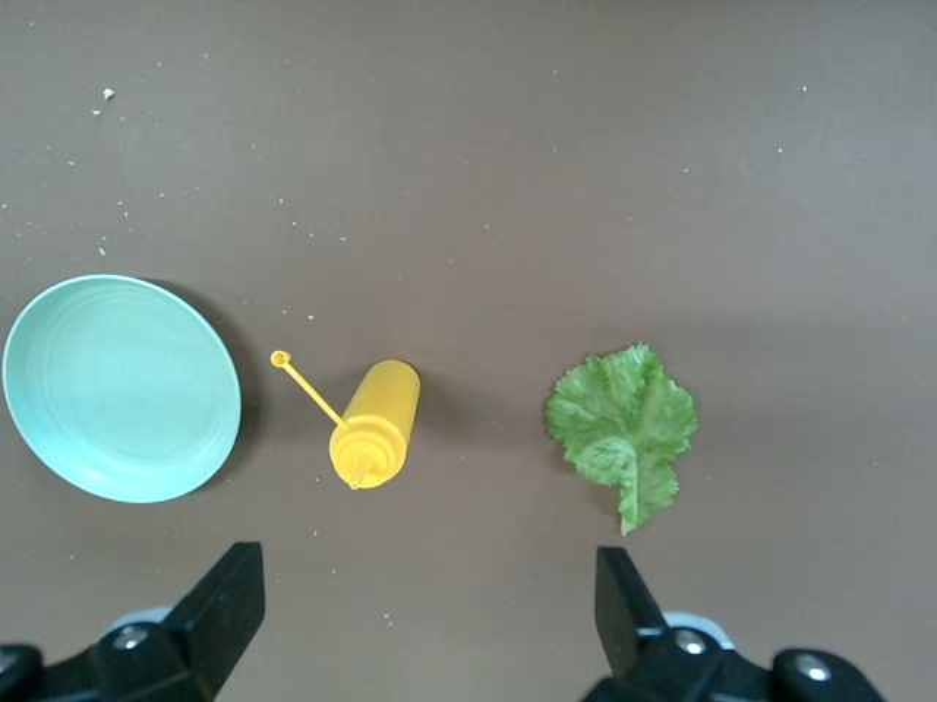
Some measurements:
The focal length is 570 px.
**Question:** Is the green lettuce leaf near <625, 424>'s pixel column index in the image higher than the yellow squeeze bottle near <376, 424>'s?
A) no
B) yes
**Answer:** B

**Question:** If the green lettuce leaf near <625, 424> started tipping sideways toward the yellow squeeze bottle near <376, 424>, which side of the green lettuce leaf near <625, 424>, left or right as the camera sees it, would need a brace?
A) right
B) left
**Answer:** B

